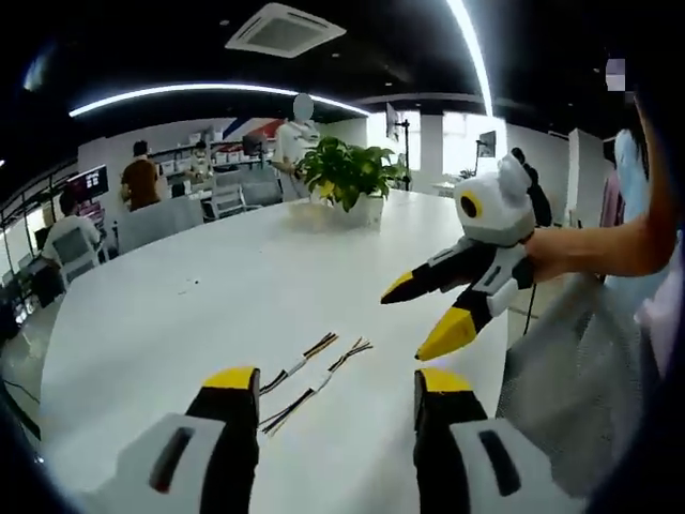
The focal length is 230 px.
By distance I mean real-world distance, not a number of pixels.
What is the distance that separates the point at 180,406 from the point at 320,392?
0.178 metres

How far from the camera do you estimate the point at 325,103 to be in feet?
15.971

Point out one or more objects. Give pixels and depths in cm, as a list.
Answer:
- white table (193, 300): 38.8 cm

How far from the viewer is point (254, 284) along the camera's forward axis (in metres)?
0.450

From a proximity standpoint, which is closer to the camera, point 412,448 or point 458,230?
point 412,448

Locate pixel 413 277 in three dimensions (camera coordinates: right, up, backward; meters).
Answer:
(0.068, -0.011, -0.199)

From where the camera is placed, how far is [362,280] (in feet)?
1.520

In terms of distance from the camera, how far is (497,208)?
15.3 cm

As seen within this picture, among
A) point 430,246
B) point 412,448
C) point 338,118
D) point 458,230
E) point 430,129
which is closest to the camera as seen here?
point 412,448

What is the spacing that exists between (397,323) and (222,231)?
2.523 feet

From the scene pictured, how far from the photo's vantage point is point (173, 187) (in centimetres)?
386.6

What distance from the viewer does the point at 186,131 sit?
3.776 meters

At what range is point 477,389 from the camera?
21.0 cm

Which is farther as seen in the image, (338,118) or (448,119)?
(338,118)

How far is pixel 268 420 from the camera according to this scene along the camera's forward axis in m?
0.191

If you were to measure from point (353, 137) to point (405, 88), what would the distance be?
2.410 m

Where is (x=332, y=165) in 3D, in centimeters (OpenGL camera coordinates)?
(-2.4, 33.4, -69.7)

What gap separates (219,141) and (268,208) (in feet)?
16.349
